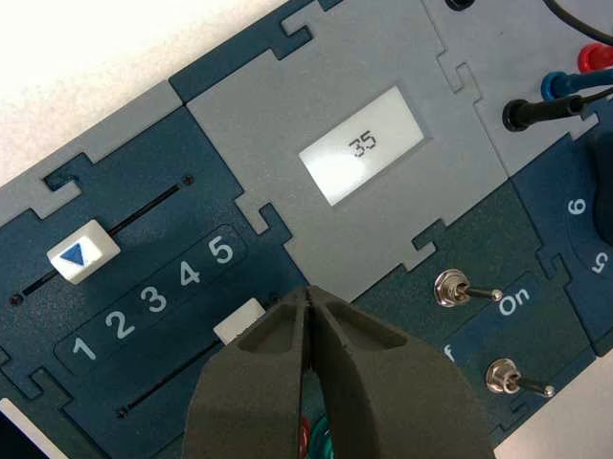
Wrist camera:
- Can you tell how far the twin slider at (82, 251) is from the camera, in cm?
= 12.5
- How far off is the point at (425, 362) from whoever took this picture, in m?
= 0.082
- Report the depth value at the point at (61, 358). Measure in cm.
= 14.1
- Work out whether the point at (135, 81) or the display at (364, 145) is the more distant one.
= point at (135, 81)
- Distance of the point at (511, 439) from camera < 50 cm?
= Yes.
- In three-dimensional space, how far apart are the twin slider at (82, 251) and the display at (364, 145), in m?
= 0.111
